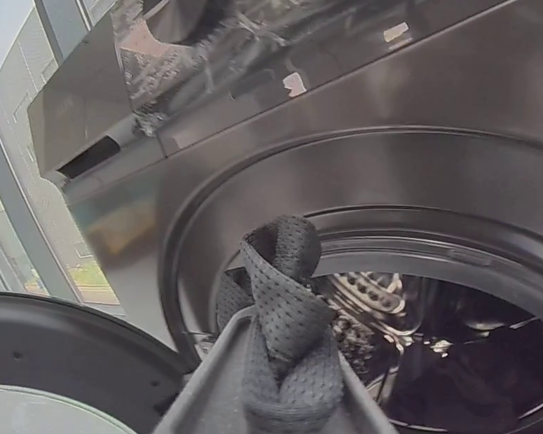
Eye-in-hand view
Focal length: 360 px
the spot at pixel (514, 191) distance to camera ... 15.6 cm.
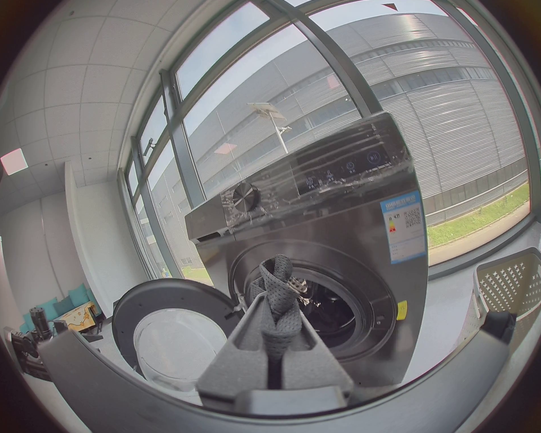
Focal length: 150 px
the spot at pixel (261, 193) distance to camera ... 28.1 cm.
